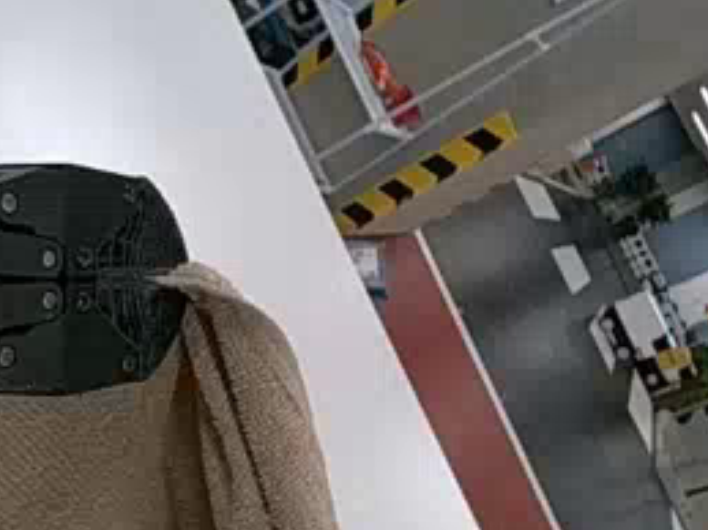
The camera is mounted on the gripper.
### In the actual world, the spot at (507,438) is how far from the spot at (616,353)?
Around 4.62m.

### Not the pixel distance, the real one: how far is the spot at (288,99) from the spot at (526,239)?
3.79m or so.

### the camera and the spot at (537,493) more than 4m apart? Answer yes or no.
no

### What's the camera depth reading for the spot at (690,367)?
Maybe 7.85m.

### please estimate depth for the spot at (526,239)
5.66m.

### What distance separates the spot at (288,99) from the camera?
2.42m, roughly.

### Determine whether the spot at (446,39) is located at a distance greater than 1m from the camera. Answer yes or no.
yes

